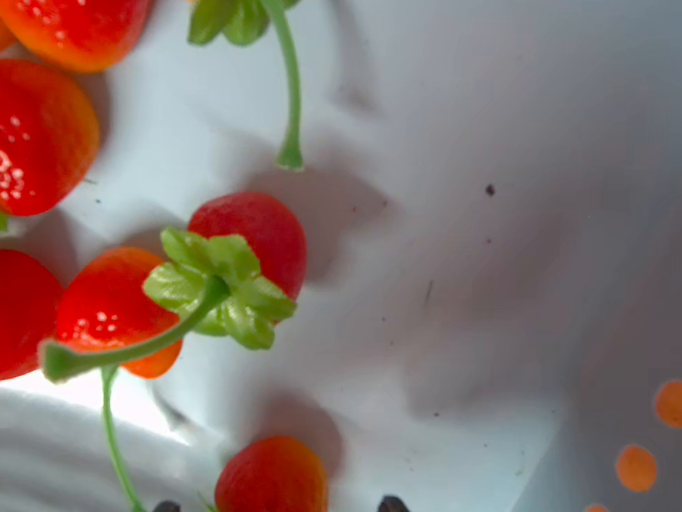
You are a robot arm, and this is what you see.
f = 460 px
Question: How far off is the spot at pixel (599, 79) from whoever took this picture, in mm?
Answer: Estimated at 102 millimeters.

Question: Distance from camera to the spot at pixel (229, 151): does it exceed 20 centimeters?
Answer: Nope.

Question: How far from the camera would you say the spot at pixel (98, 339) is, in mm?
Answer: 87 millimeters.

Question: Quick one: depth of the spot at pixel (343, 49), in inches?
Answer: 3.7 inches or so.

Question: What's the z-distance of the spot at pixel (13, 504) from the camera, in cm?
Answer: Somewhere near 11.1 centimeters.

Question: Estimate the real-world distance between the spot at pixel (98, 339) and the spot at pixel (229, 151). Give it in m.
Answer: Best guess: 0.045 meters.

